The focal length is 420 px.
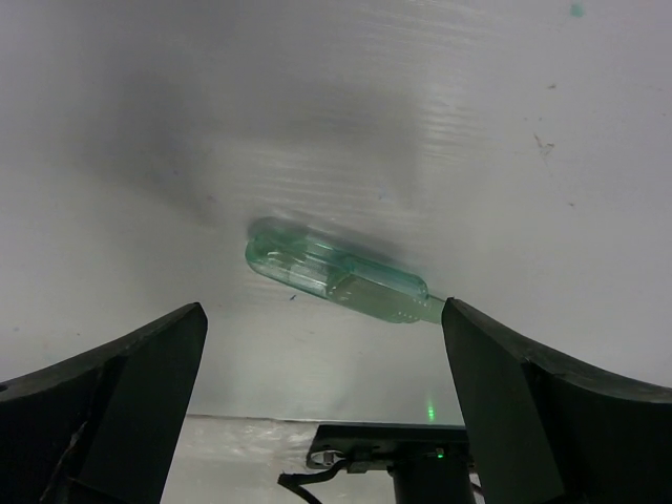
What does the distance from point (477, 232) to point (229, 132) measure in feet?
0.361

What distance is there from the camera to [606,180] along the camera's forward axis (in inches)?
6.44

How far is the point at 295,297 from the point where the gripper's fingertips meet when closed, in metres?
0.057

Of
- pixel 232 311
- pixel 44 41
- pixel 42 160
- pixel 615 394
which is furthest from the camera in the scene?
pixel 232 311

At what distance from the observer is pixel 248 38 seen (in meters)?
0.118

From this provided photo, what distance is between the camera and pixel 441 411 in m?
0.317

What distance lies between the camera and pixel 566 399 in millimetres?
69

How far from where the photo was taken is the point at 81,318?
0.206 metres

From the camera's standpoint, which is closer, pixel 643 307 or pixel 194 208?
pixel 194 208

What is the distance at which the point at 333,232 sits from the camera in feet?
0.573

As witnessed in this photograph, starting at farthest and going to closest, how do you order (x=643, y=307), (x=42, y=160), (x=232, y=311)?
1. (x=643, y=307)
2. (x=232, y=311)
3. (x=42, y=160)

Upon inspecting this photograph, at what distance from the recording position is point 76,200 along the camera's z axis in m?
0.154

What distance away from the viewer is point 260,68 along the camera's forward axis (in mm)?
124

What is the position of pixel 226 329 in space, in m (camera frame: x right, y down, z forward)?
(-0.059, 0.039, 0.220)

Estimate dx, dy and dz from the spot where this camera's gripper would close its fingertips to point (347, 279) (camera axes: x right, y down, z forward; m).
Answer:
(0.009, -0.009, 0.031)

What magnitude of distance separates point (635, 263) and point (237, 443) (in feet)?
0.978

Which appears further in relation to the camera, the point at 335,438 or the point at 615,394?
the point at 335,438

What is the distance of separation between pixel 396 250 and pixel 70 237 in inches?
5.35

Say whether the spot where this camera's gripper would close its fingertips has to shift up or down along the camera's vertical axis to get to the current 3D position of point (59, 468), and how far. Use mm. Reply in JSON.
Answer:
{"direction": "down", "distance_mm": 18}

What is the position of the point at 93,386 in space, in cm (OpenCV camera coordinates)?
(-4.9, 2.6, 8.2)

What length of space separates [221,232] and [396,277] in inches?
3.10

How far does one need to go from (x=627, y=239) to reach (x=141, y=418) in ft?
0.684

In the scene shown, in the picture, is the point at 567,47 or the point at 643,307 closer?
the point at 567,47

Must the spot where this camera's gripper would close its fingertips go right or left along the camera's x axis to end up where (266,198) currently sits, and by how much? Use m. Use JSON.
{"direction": "left", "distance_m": 0.022}

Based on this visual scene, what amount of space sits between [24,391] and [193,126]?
0.303ft

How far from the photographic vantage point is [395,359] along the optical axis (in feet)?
0.835

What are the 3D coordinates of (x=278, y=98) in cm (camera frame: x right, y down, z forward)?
(-1.9, -5.0, 13.1)
